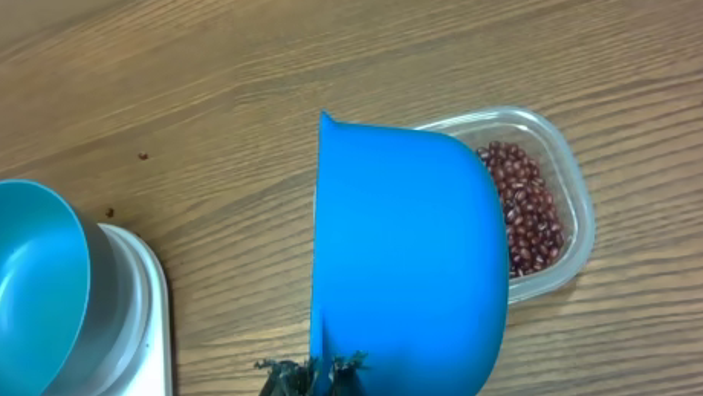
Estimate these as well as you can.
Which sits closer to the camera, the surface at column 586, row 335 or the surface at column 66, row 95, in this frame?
The surface at column 586, row 335
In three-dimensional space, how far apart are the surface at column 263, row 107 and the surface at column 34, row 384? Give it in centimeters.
28.1 centimetres
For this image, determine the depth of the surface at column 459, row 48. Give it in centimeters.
41.5 centimetres
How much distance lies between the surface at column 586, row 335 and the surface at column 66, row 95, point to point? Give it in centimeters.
51.4 centimetres
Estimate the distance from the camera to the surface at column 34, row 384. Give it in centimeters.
34.9 centimetres
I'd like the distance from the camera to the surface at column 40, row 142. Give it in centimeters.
48.2 centimetres
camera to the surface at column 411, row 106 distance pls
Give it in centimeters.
40.7 centimetres
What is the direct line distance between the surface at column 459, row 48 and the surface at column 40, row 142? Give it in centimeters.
41.2 centimetres
